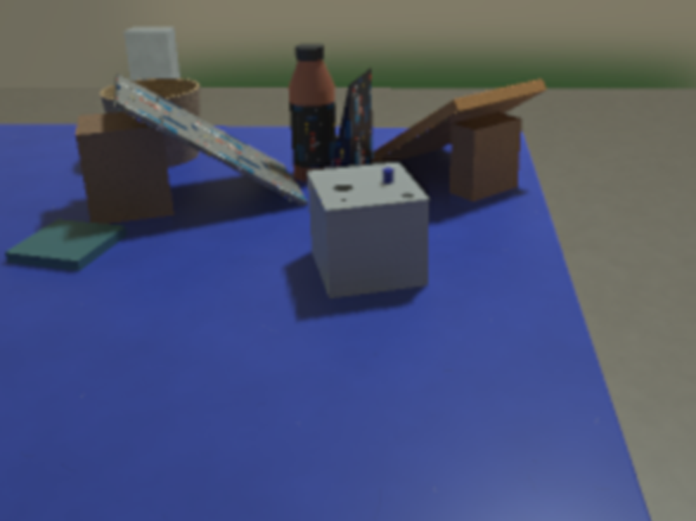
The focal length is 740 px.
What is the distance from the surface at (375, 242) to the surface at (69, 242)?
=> Roughly 275 mm
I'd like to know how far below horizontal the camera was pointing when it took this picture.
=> Roughly 27°
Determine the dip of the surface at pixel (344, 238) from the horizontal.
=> Roughly 90°
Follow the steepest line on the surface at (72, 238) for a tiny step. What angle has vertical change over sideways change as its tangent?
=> Roughly 0°
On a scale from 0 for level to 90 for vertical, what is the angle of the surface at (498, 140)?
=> Roughly 90°
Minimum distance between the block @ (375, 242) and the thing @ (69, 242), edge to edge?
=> Roughly 173 mm
